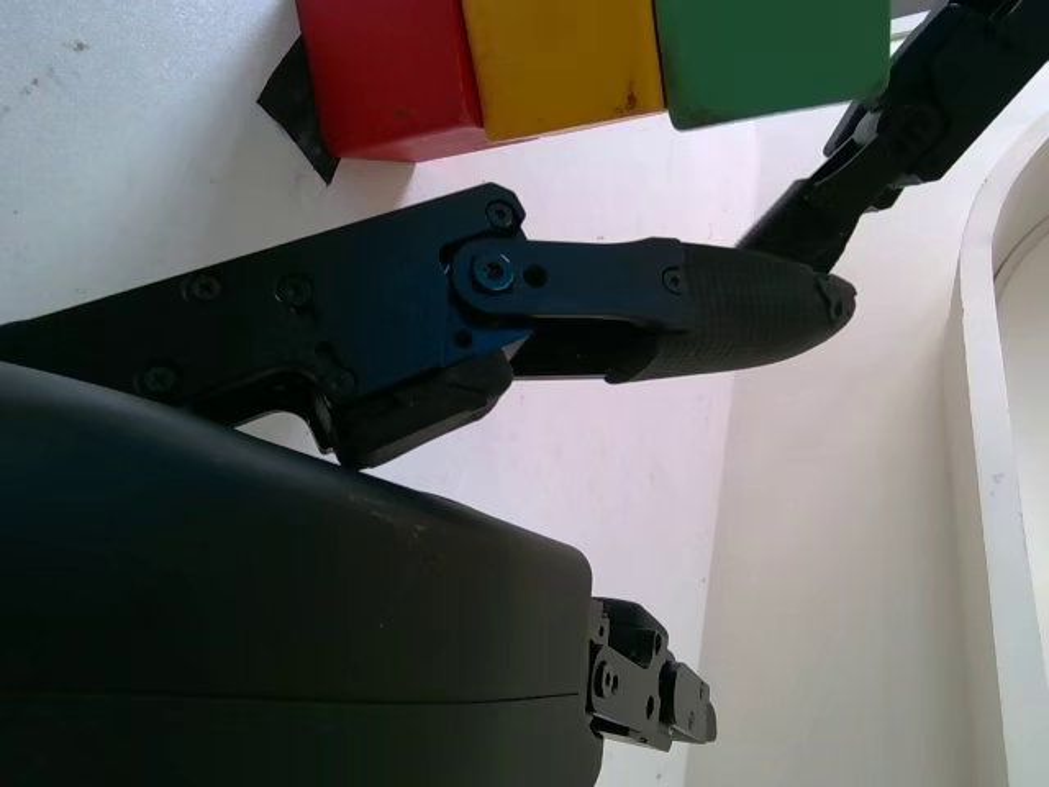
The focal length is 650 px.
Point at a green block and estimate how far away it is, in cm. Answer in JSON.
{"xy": [751, 58], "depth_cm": 13.9}
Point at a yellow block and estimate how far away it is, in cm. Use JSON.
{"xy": [559, 64], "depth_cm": 15.0}
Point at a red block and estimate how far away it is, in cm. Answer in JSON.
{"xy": [390, 66], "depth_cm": 16.3}
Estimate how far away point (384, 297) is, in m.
0.086
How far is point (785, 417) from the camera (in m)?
0.921
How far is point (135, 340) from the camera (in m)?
0.075
